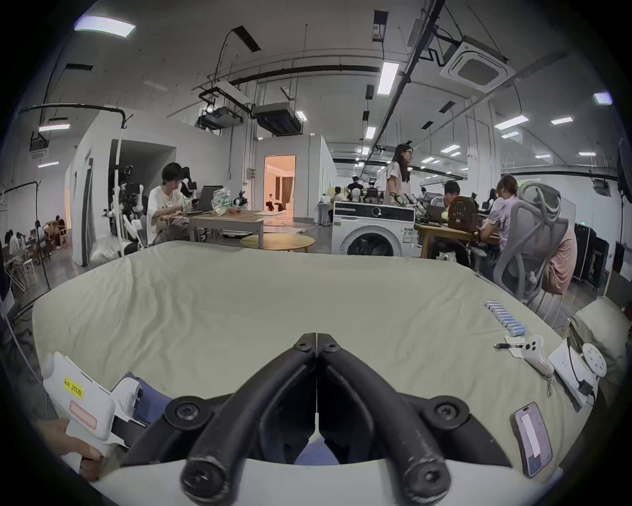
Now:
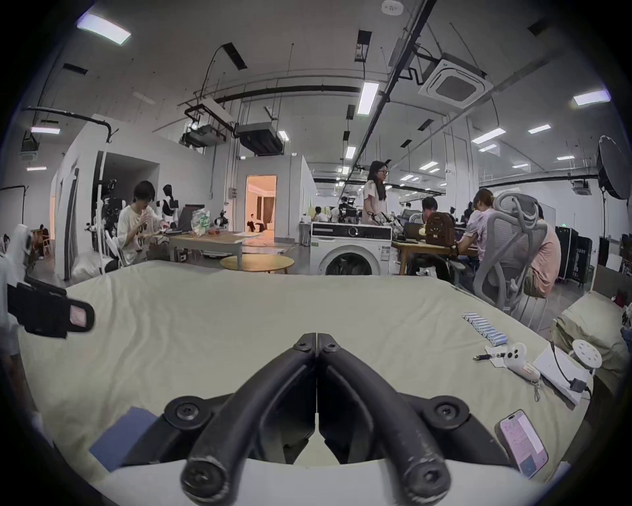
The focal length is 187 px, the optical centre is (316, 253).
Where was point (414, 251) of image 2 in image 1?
[436, 234]
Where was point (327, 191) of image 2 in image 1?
[346, 171]
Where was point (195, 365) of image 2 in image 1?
[219, 344]
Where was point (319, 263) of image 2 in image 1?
[341, 242]
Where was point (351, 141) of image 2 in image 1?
[370, 121]
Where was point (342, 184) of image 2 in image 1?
[361, 164]
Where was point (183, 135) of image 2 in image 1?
[199, 118]
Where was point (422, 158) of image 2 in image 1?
[444, 141]
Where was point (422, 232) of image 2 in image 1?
[444, 216]
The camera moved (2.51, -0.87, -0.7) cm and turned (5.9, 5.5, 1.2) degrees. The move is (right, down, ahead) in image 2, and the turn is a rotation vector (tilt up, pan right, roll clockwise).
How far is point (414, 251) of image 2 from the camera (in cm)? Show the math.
Same point in image 1: (436, 234)
Lens distortion: too large to triangulate
Estimated depth ≈ 125.5 cm
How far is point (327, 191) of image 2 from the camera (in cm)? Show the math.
Same point in image 1: (346, 171)
Lens distortion: small
Without the rotation = (346, 171) rotated by (-5.9, -5.5, -1.2) degrees = (326, 193)
Parallax in y = 193 − 191 = 2 px, too small to triangulate
Estimated depth ≈ 723.5 cm
